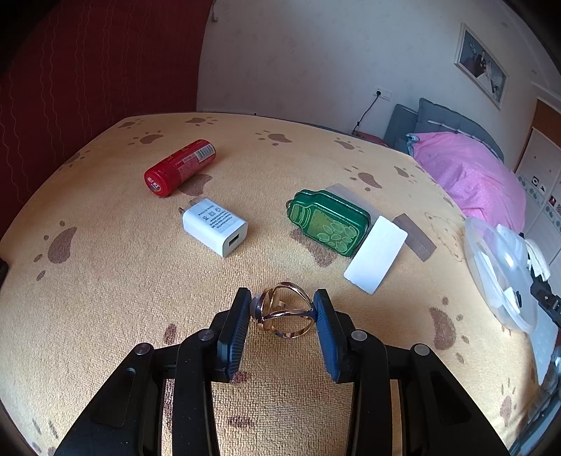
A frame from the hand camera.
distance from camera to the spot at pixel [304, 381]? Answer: Approximately 11 centimeters
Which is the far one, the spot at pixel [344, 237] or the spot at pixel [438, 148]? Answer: The spot at pixel [438, 148]
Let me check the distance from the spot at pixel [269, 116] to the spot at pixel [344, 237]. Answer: Approximately 158 centimeters
